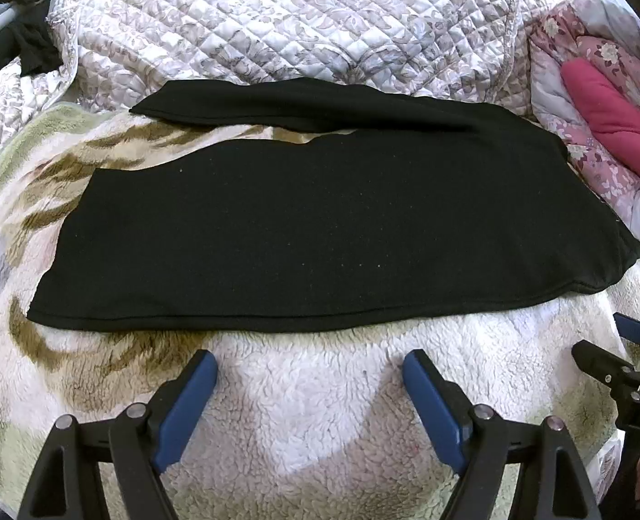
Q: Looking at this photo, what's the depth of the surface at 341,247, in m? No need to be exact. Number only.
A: 0.14
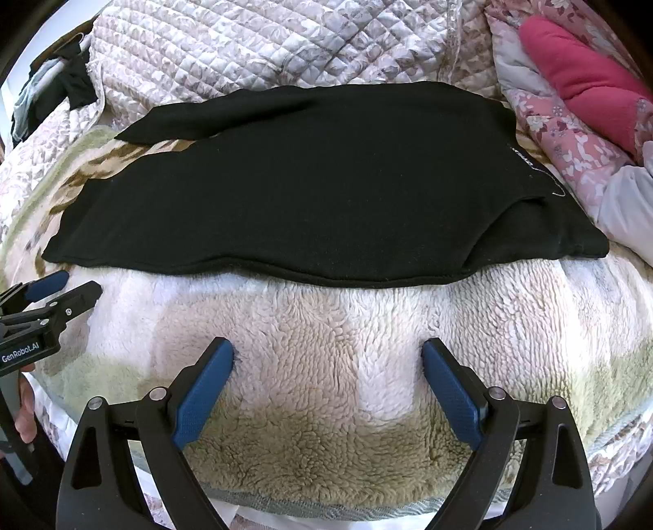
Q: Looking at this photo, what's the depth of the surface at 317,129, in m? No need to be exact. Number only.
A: 0.18
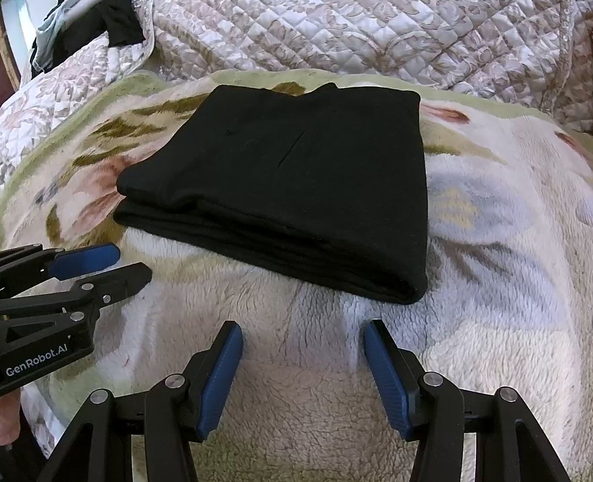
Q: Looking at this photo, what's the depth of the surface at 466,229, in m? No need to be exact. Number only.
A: 0.14
